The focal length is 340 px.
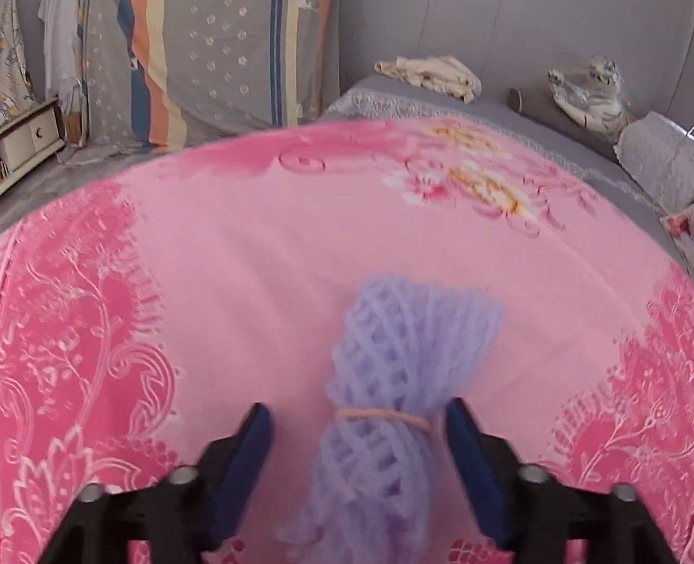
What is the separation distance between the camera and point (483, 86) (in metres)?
1.69

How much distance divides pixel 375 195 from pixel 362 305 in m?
0.14

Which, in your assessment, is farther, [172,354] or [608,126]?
[608,126]

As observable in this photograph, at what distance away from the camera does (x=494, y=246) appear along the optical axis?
0.736 feet

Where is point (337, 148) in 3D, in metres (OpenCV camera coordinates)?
(-0.010, -0.130, 0.312)

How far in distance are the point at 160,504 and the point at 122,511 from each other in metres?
0.01

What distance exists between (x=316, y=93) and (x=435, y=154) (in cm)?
144.9

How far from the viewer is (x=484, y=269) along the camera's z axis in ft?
0.67

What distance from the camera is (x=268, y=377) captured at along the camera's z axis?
0.13 metres

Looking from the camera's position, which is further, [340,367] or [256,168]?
[256,168]

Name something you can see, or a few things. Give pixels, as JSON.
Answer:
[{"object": "purple foam net", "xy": [391, 428]}]

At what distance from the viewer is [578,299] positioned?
0.20 meters

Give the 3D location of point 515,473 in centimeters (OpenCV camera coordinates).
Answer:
(4.3, 4.8, 6.9)

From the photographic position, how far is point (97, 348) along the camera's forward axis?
5.04 inches

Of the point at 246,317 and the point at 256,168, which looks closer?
the point at 246,317

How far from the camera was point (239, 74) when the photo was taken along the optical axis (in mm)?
1429

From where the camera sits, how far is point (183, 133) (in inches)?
64.92

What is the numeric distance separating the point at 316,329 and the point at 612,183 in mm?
1427
